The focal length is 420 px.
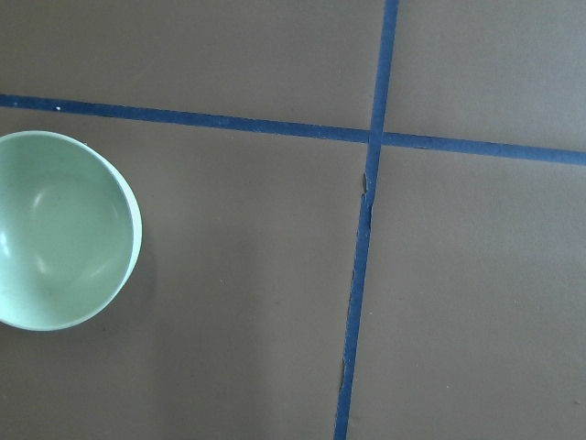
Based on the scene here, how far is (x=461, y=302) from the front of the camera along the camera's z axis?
334 mm

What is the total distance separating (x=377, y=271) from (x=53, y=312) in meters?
0.24

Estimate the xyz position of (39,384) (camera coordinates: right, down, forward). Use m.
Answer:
(-0.210, 0.137, 0.348)

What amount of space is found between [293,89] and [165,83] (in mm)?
100

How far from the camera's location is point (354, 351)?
1.111 ft

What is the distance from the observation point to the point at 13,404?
1.146 feet

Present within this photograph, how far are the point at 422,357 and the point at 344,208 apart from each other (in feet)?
0.44

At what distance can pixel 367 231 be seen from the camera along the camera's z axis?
0.33 meters

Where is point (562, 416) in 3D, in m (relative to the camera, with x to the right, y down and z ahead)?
(0.215, 0.159, 0.337)

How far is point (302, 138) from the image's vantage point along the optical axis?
329mm

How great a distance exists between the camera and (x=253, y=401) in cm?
34.3

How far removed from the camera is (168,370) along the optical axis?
0.34m

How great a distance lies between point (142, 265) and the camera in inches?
13.39

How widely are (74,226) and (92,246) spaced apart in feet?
0.07

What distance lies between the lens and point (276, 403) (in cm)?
34.3

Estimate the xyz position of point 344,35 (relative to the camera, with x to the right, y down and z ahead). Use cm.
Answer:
(3.9, -14.0, 32.4)

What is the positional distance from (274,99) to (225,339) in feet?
0.64

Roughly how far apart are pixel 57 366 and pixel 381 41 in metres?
0.37
